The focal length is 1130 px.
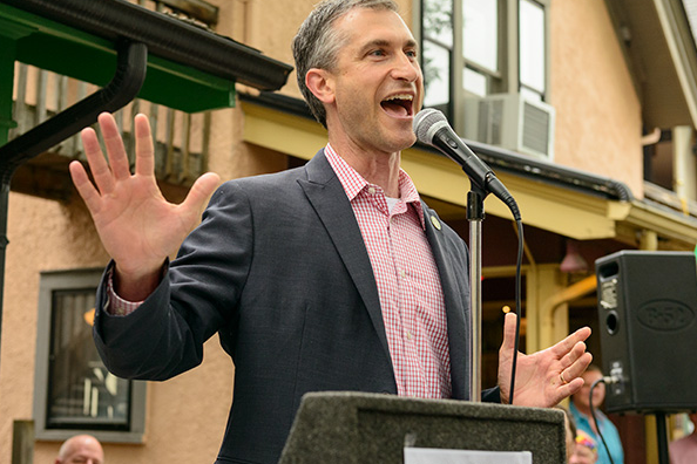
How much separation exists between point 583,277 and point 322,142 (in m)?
2.78

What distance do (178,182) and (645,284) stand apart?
3432 mm

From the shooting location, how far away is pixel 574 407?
8529 mm

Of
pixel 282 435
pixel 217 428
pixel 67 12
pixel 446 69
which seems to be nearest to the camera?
pixel 282 435

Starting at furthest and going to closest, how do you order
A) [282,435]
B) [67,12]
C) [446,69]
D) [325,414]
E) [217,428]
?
[446,69] > [217,428] > [67,12] > [282,435] > [325,414]

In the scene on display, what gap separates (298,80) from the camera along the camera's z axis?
282cm

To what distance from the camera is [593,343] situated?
39.6 feet

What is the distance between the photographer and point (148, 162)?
190 cm

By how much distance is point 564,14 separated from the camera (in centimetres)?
1314

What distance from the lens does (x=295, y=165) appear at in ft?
28.2

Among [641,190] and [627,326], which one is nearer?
[627,326]

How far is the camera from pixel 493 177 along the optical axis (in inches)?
95.7

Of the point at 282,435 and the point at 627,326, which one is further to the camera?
the point at 627,326

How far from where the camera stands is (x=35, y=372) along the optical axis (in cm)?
890

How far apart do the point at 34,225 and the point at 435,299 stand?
7.17 metres

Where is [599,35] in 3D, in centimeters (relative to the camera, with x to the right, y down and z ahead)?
(304, -239, 1376)

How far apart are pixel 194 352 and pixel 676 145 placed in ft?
49.5

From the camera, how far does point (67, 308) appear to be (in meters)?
8.87

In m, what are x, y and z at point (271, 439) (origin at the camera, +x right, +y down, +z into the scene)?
(-0.15, 0.40, 2.19)

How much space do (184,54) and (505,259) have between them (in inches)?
223

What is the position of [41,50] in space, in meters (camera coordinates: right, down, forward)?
(-1.26, -0.74, 4.64)

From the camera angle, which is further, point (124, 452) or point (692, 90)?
point (692, 90)

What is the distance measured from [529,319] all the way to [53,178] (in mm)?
4025
